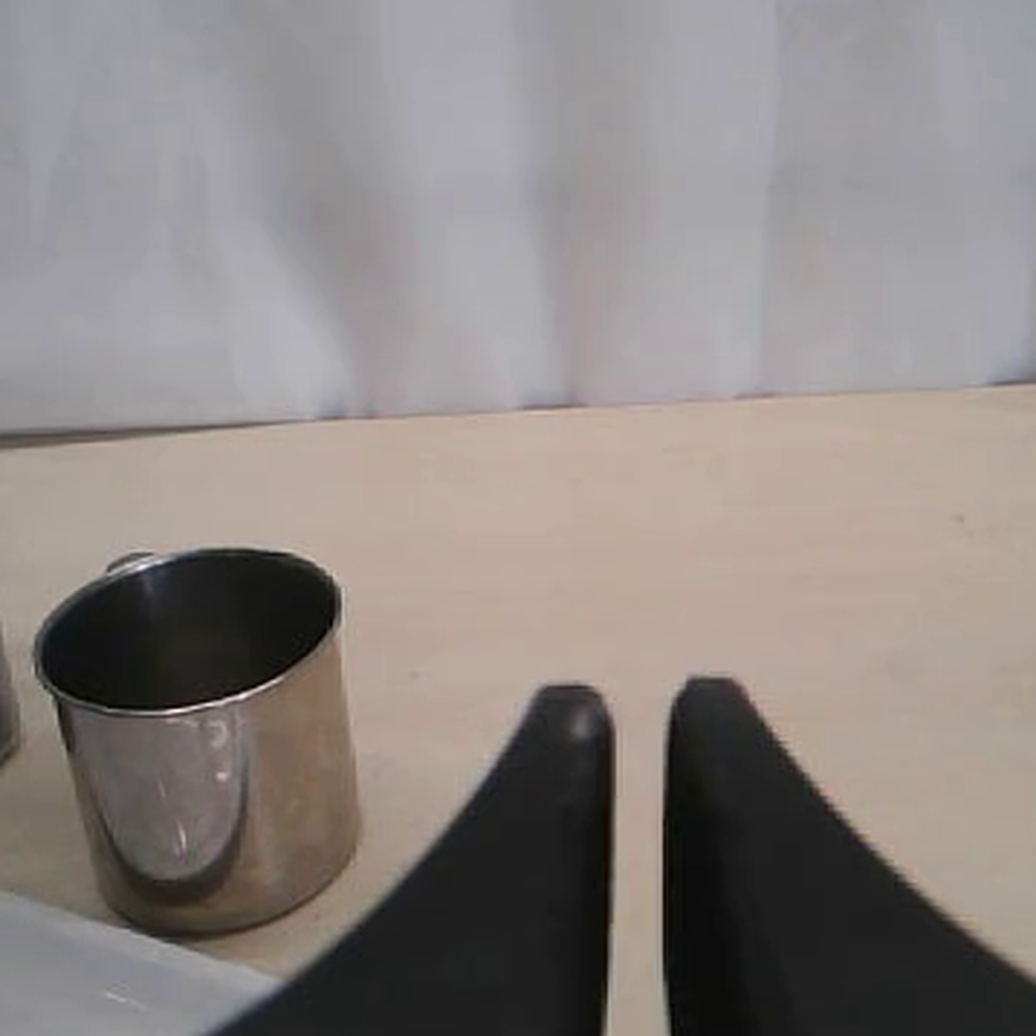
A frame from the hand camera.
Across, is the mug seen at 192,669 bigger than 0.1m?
No.
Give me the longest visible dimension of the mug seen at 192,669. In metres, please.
0.109m.
